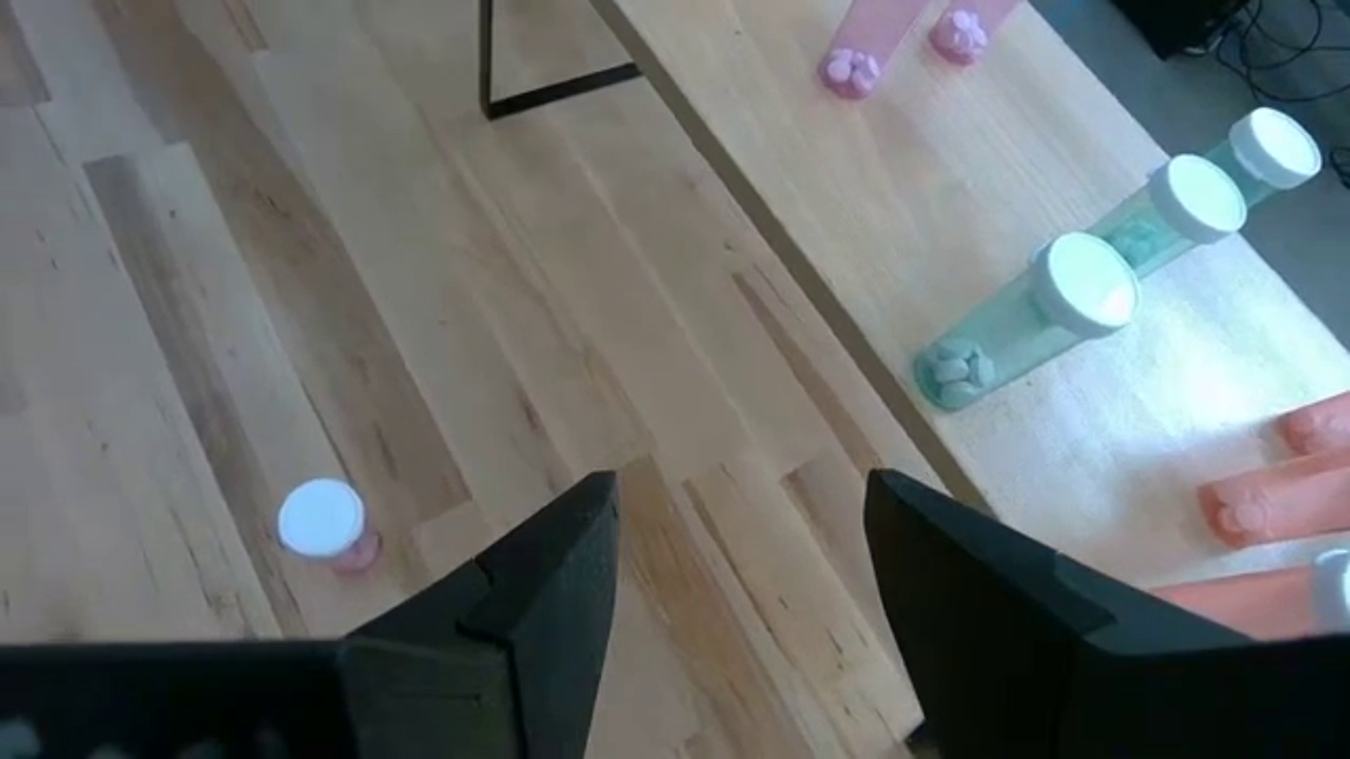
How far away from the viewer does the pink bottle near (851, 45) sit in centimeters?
26.0 cm
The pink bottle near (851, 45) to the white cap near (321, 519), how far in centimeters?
25.8 cm
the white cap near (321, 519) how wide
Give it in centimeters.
2.7 cm
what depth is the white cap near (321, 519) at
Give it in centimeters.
23.1 cm
